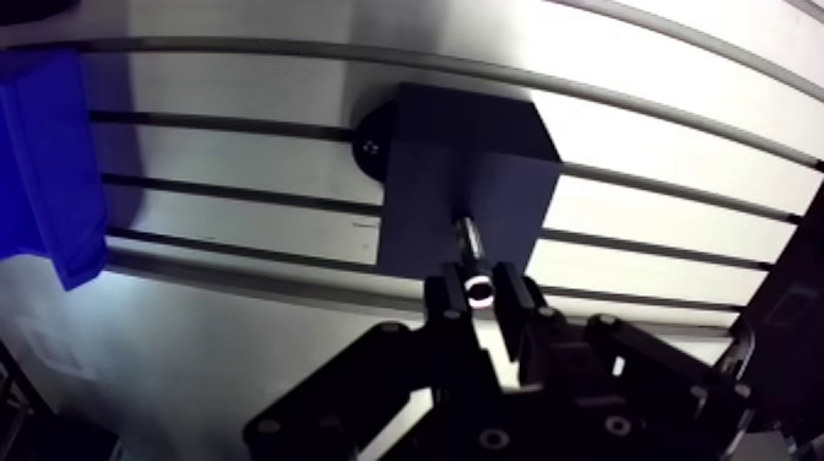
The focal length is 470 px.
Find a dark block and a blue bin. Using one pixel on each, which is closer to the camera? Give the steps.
Dark block: at (473, 153), depth ≈ 19.0 cm
Blue bin: at (53, 202), depth ≈ 23.5 cm
Compare the depths: 19.0 < 23.5
Closer to the camera: dark block
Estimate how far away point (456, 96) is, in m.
0.233
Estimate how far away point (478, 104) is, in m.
0.228
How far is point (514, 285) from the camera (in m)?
0.156
